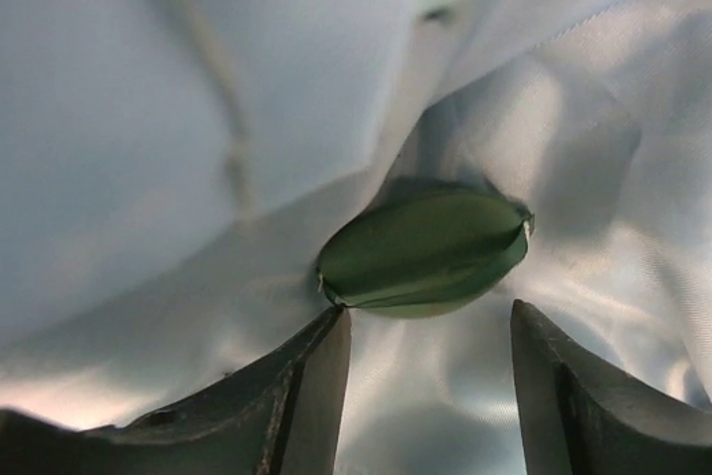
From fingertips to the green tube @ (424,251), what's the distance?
The fingertips are 29 mm from the green tube @ (424,251).
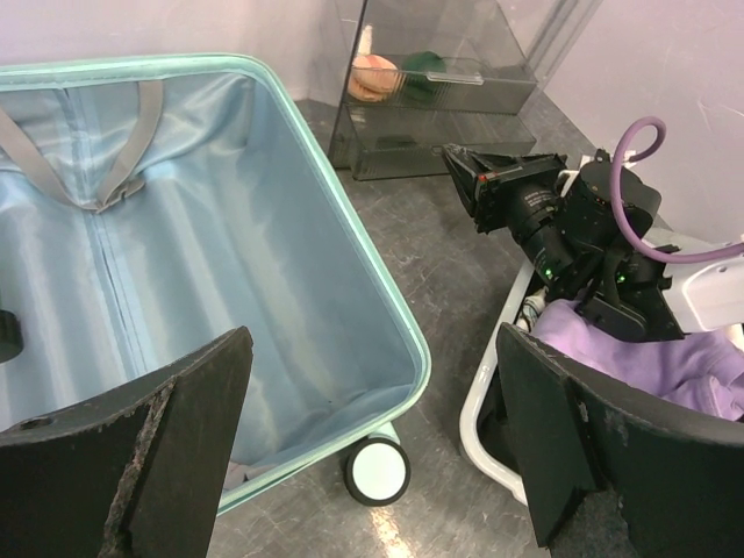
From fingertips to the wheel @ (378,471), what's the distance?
The fingertips are 274 mm from the wheel @ (378,471).
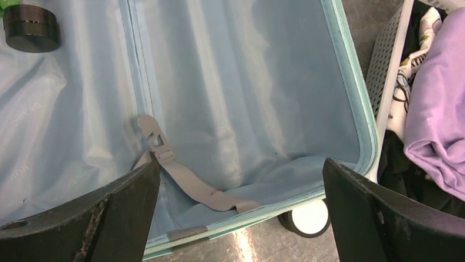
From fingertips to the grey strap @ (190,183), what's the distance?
The fingertips are 199 mm from the grey strap @ (190,183).
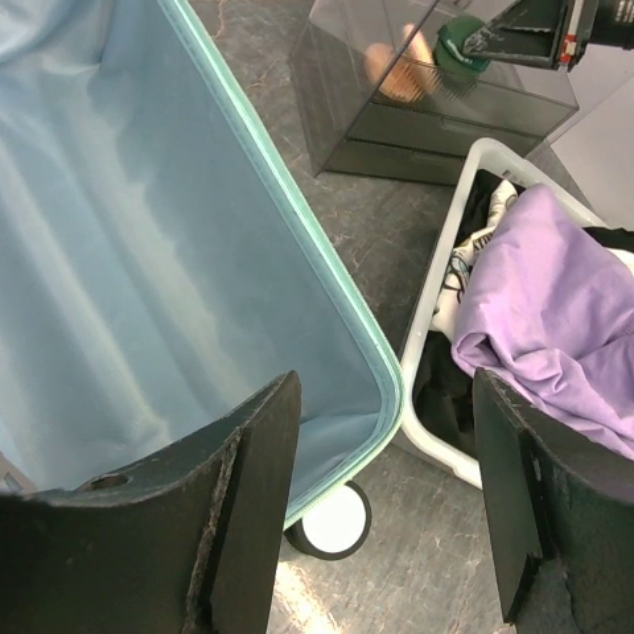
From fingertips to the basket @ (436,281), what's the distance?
The fingertips are 269 mm from the basket @ (436,281).
